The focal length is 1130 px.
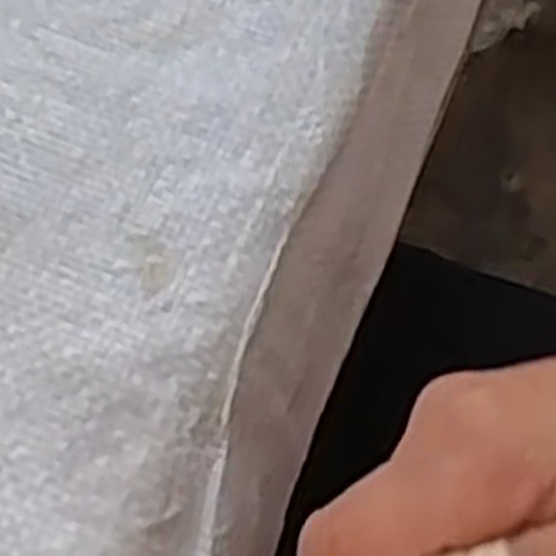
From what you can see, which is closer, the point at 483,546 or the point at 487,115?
the point at 483,546

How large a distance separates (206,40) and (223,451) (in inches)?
4.52

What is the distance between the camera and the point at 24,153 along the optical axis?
29.5cm

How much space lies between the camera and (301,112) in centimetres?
30.2

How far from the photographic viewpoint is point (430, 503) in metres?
0.191

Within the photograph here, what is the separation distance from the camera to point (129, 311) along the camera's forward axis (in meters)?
0.275

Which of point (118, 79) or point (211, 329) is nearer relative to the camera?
point (211, 329)

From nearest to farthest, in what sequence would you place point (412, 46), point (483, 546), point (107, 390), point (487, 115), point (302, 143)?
point (483, 546) < point (107, 390) < point (302, 143) < point (412, 46) < point (487, 115)

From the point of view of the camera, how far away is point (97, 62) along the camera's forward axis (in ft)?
1.011

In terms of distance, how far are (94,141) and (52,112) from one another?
0.015 meters

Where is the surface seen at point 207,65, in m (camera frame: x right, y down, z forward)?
(-0.019, -0.059, 0.309)

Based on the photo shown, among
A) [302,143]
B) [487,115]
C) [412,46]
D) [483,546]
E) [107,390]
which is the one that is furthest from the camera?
[487,115]

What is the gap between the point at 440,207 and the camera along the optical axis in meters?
1.082

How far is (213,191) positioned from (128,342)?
47mm

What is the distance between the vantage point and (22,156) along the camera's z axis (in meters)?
0.295

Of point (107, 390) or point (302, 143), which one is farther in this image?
point (302, 143)

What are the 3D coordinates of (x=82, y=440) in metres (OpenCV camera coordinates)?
(-0.044, 0.036, 0.260)

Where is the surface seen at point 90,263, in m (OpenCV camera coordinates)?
(-0.046, -0.004, 0.280)

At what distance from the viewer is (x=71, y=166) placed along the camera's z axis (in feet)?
0.963

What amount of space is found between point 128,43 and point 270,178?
0.058 metres

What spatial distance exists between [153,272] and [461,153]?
2.856 ft

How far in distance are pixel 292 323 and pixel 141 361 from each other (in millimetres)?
50

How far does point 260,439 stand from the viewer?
294mm
